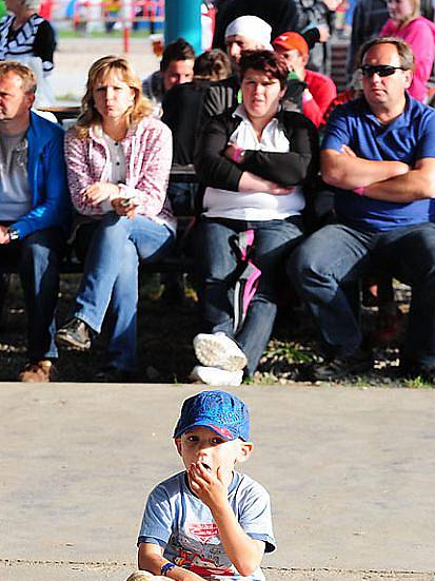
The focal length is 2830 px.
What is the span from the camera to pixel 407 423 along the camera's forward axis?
38.1 ft

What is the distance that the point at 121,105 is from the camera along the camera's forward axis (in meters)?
14.0

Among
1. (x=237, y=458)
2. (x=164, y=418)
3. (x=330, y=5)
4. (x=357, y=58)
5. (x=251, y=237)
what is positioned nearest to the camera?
(x=237, y=458)

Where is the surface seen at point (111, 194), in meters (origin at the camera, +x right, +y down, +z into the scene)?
(-0.52, -0.47, 13.79)

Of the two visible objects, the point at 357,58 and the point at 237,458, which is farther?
the point at 357,58

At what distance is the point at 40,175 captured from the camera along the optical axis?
14.2m

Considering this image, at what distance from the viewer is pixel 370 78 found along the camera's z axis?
543 inches

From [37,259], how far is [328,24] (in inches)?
446

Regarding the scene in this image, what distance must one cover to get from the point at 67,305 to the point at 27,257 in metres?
3.56

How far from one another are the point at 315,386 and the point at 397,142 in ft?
4.85

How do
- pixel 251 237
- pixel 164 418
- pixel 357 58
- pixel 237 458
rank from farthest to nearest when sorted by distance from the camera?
pixel 357 58 → pixel 251 237 → pixel 164 418 → pixel 237 458

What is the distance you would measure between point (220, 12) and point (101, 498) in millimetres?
10366

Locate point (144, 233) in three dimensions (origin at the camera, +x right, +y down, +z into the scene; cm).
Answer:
(-36, -28, 1392)

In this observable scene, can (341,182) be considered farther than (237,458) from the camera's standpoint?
Yes

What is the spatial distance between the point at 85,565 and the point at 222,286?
209 inches

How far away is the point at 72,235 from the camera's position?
14.2 metres

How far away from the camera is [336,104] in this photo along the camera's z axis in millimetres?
16277

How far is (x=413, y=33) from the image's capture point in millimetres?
18628

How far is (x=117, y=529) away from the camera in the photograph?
9.14 metres

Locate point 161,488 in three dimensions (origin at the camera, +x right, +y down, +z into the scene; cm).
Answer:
(-14, 51, 732)

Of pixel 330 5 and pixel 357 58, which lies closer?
pixel 357 58

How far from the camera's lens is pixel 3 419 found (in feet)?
38.5

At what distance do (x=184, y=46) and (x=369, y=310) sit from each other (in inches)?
81.4
